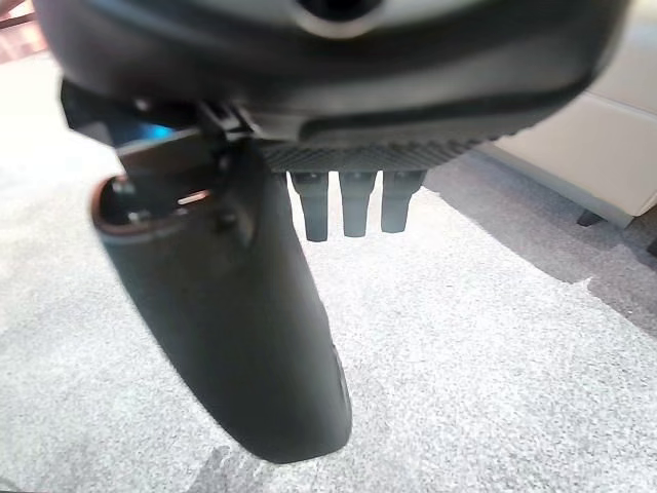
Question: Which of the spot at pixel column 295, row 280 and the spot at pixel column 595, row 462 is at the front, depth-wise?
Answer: spot at pixel column 295, row 280

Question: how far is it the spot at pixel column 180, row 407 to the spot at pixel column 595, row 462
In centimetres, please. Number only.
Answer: 52.0

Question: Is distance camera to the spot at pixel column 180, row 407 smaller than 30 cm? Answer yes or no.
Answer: no

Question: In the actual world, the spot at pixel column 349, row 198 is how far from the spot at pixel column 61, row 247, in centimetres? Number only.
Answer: 85.6

